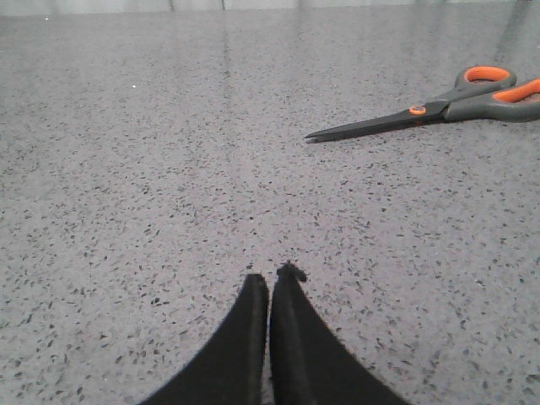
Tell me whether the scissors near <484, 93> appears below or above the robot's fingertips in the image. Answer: above
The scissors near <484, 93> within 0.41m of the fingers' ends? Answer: yes
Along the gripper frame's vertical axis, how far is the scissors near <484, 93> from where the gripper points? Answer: up 0.028m
